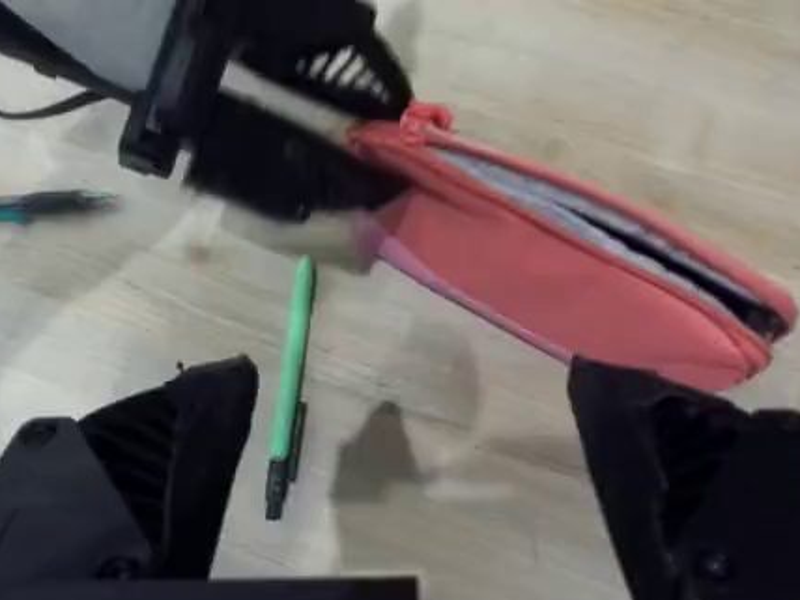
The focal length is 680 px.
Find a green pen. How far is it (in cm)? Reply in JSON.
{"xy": [290, 408], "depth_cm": 37.3}
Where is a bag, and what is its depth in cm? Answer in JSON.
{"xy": [589, 277], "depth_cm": 30.5}
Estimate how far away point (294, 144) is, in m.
0.29
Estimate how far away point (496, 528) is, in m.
0.36
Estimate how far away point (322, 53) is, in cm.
28.8
